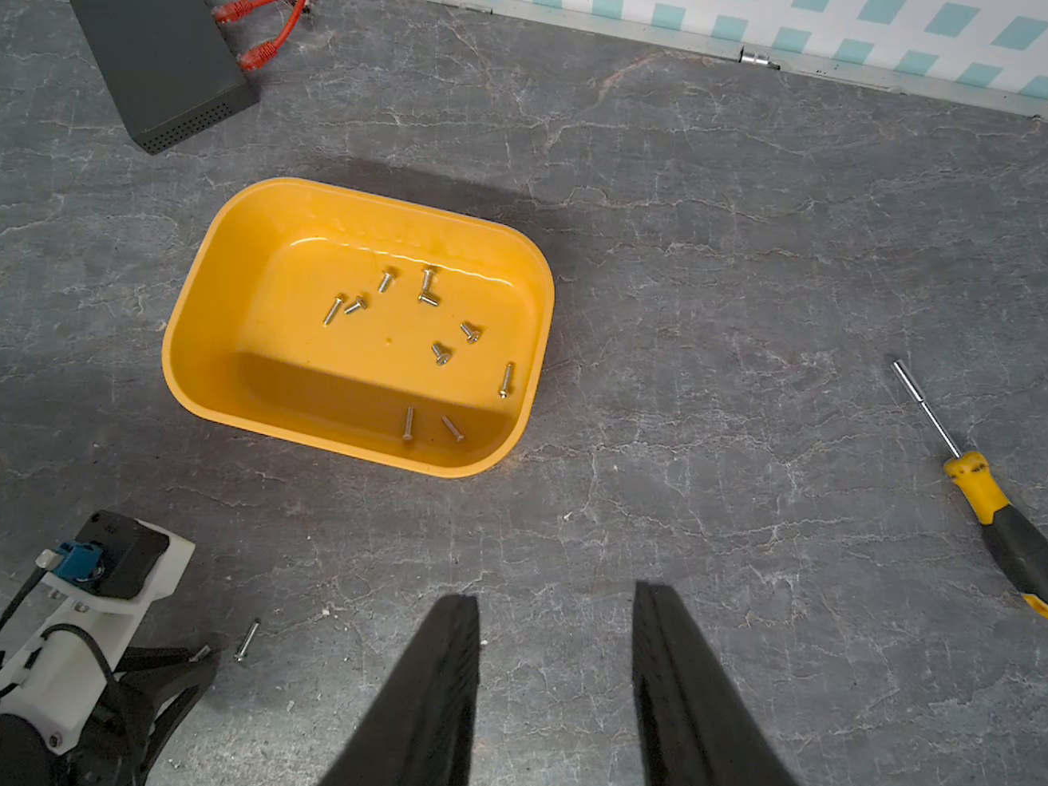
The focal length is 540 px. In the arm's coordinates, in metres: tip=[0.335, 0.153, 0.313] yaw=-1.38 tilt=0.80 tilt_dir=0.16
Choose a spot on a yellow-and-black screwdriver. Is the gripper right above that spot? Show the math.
Yellow-and-black screwdriver: at (1022, 552)
Spot straight below the gripper: (544, 558)
Error right in the image ≈ 0.323 m
Error up in the image ≈ 0.006 m
Image right, in the arm's axes = (cos(yaw), sin(yaw)) = (cos(-1.38), sin(-1.38)) = (0.190, -0.982)
Image up, in the arm's axes = (-sin(yaw), cos(yaw)) = (0.982, 0.190)
Move = error right * image right + error up * image up = 0.323 * (0.190, -0.982) + 0.006 * (0.982, 0.190) = (0.067, -0.316) m
Target = tip + move = (0.335, 0.153) + (0.067, -0.316) = (0.402, -0.163) m
Distance to move = sqrt(0.067^2 + (-0.316)^2) = 0.323 m
Lined up (within 0.02 m)? 0.323 >= 0.02, so no
